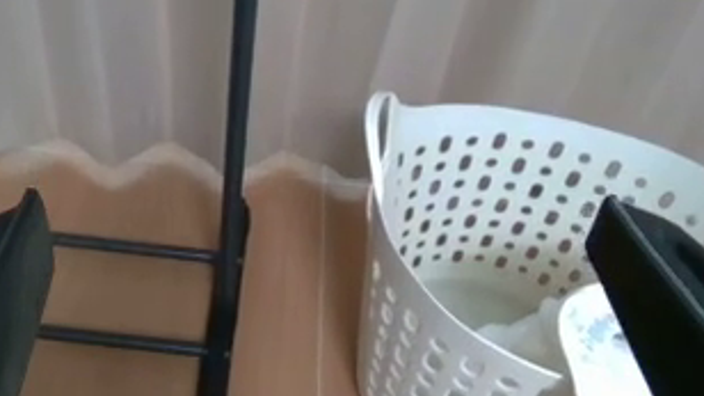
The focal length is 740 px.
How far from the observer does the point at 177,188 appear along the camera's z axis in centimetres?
119.7

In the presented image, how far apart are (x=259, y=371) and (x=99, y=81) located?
0.47 m

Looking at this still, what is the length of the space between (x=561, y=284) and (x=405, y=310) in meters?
0.43

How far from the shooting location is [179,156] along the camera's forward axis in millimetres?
1226

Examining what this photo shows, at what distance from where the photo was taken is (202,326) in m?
1.02

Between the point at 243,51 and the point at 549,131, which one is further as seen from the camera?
the point at 549,131

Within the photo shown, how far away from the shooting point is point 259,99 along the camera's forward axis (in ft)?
3.68

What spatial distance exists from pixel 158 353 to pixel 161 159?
37.5 cm

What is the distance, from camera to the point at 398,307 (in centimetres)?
73.6

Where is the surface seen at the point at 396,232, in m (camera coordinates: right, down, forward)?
(0.054, 0.045, 0.966)

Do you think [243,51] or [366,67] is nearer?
[243,51]

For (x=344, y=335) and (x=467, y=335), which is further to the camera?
(x=344, y=335)

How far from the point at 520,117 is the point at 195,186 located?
1.762ft

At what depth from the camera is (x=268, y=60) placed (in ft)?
3.53

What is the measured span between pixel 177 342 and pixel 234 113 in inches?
14.11

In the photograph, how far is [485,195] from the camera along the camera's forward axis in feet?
3.30

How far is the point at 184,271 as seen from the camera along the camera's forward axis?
1.08m

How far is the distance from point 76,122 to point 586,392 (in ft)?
2.79

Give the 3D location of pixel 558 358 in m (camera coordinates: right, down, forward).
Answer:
(0.188, 0.148, 0.703)

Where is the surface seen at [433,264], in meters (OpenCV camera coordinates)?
(0.113, 0.095, 1.082)

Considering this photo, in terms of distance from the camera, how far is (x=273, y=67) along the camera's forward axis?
1.09m
